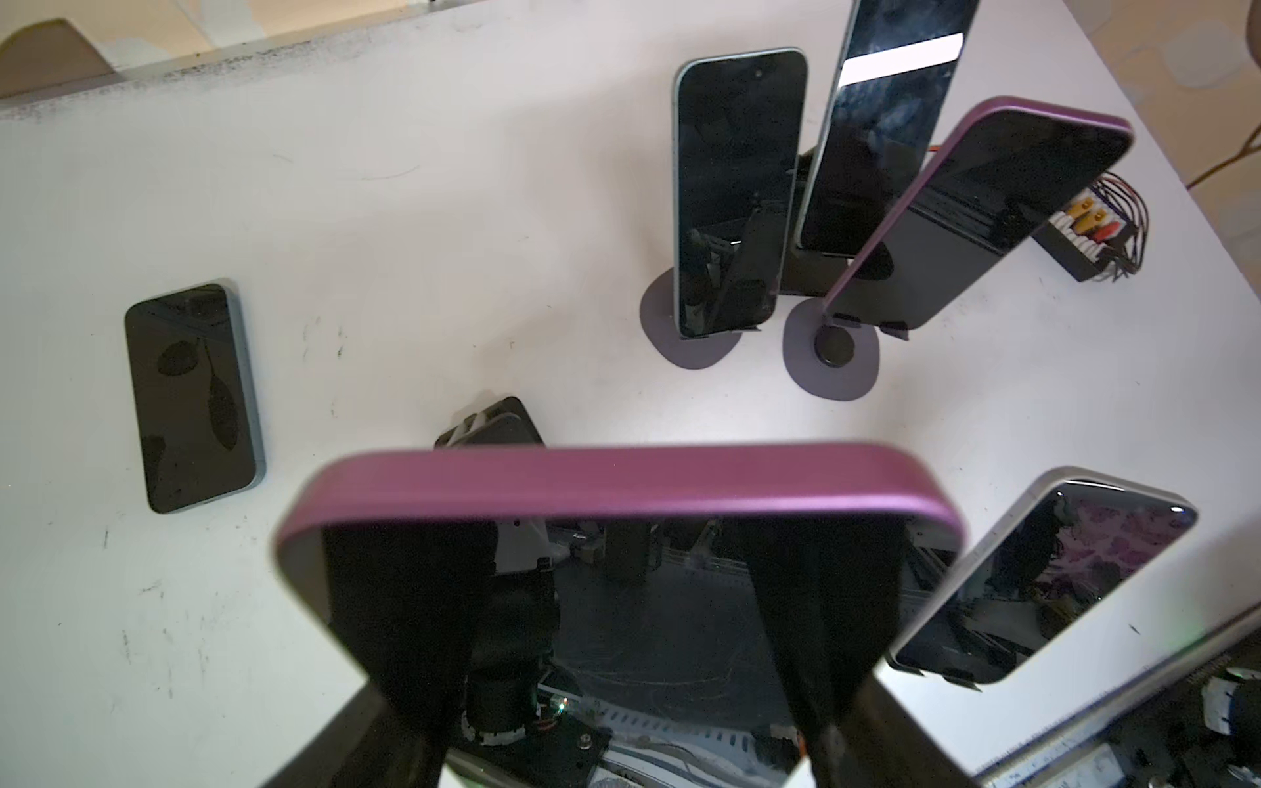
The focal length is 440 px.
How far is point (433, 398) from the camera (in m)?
0.331
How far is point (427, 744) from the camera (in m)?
0.079
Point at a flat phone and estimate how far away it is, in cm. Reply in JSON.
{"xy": [194, 396], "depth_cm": 31.2}
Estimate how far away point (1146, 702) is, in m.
0.324
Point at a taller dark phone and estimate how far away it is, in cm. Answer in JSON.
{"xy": [880, 123], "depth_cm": 27.8}
